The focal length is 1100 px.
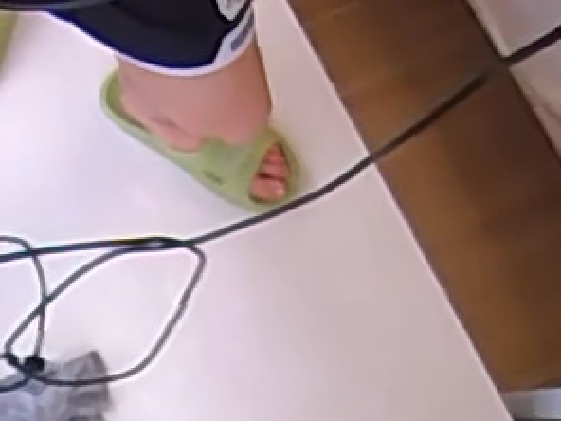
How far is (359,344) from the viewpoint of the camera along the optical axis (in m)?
1.294

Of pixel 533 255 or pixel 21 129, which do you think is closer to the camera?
pixel 21 129

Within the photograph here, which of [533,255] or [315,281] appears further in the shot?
[533,255]

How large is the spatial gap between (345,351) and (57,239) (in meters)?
0.370

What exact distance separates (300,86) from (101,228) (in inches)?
11.77

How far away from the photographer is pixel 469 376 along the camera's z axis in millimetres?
1278

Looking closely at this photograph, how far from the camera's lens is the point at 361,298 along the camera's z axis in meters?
1.307

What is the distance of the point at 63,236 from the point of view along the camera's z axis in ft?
4.403

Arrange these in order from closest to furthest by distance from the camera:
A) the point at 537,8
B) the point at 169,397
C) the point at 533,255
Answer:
the point at 169,397 < the point at 537,8 < the point at 533,255

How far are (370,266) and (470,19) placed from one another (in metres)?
0.838

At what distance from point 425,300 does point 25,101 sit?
54.3 centimetres

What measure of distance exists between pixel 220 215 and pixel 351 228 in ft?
0.536

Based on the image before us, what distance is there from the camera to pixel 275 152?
1300 millimetres

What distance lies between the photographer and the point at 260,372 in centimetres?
129.7

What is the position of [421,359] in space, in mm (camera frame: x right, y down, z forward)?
(160, 169, 1284)

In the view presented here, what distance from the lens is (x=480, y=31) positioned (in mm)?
2005

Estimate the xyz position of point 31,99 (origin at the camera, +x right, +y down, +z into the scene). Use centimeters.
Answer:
(-31.0, -13.8, 135.5)

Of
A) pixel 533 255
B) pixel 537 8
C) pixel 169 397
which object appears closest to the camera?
pixel 169 397

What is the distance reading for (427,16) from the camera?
203.3 centimetres

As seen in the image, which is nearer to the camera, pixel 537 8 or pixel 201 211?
pixel 201 211

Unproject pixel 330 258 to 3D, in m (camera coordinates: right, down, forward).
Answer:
(0.059, 0.057, 1.316)

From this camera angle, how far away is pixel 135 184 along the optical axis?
1.363 m

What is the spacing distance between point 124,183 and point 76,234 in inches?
3.39
